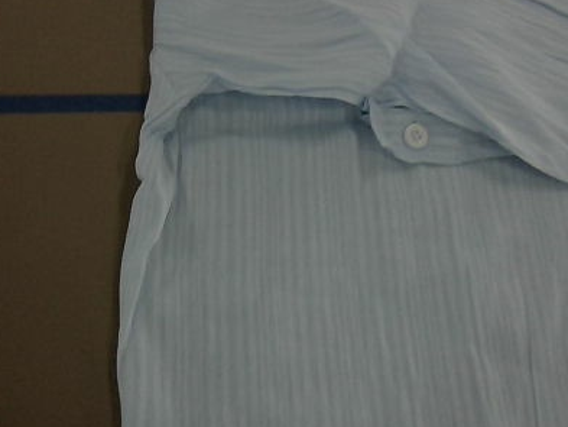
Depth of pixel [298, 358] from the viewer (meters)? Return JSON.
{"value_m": 0.275}
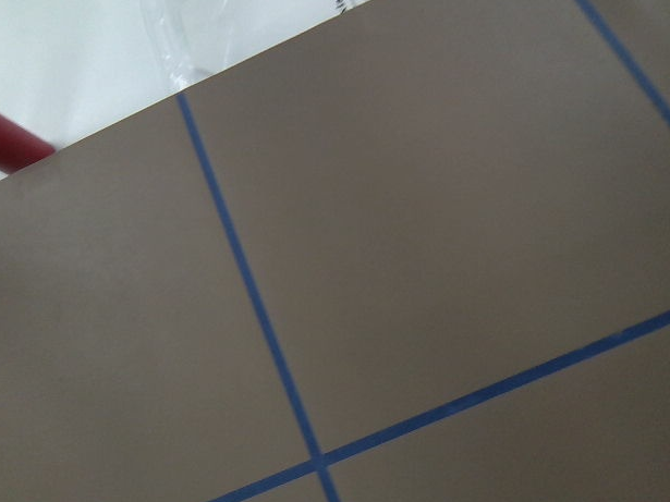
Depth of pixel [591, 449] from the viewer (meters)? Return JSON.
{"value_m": 0.384}
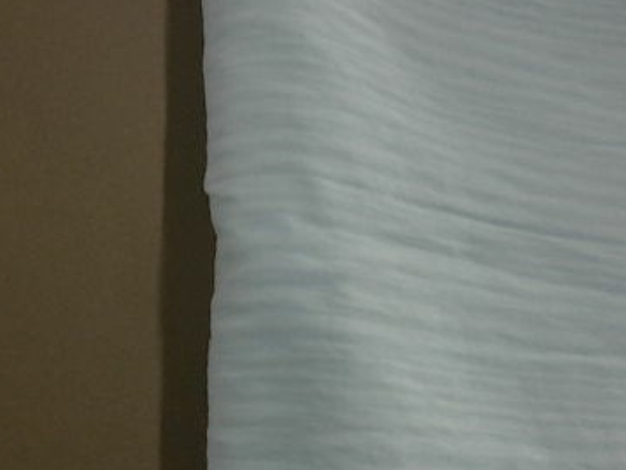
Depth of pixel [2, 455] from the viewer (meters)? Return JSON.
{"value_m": 0.152}
